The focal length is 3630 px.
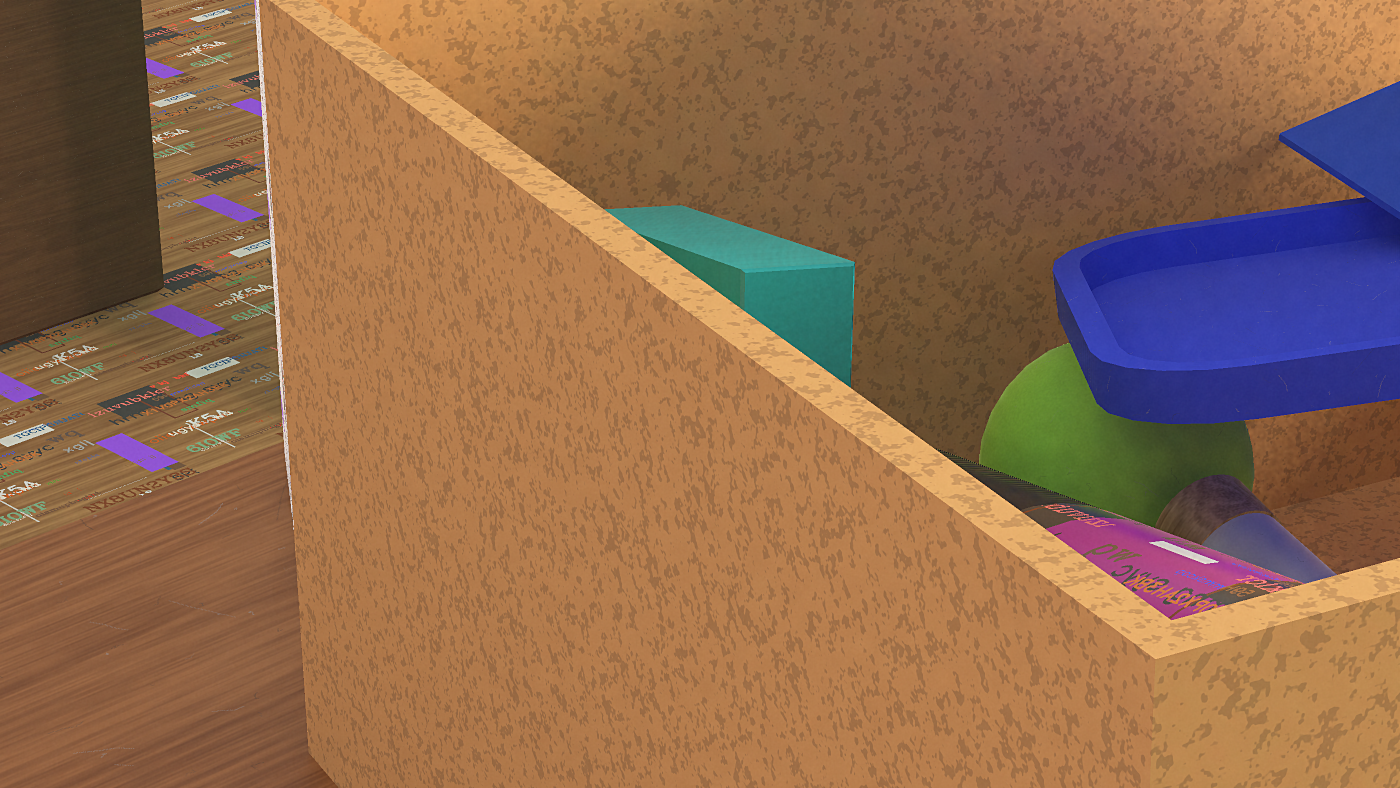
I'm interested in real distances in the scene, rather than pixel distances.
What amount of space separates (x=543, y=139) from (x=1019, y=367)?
18.0 centimetres

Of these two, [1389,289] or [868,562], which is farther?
[1389,289]

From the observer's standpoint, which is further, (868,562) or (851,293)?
(851,293)

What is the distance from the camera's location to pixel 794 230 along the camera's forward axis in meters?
1.006

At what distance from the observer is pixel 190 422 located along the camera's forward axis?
106.97 inches

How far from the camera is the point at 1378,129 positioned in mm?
1040

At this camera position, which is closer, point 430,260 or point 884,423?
point 884,423

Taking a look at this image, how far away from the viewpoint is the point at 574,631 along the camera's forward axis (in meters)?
0.812

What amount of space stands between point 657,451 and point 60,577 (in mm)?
401

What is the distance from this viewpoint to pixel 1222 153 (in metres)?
1.067

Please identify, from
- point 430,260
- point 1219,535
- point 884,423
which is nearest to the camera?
point 884,423

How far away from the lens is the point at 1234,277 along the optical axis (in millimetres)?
1011

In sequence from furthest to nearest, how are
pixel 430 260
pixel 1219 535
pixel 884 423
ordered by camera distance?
pixel 1219 535, pixel 430 260, pixel 884 423

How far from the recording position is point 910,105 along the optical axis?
1.008 metres

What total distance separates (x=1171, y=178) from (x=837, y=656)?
39.9 cm

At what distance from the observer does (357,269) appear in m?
0.891

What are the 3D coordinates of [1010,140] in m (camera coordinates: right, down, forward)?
(0.088, -0.072, 1.029)

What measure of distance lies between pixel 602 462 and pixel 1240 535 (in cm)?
22.1

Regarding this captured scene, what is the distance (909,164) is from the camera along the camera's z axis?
3.332ft

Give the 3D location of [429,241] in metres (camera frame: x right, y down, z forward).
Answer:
(-0.063, -0.035, 0.843)

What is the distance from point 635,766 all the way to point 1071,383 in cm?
21.8

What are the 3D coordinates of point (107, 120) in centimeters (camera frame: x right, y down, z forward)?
(-46.6, -21.5, 285.8)

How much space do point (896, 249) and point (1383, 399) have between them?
0.613 ft
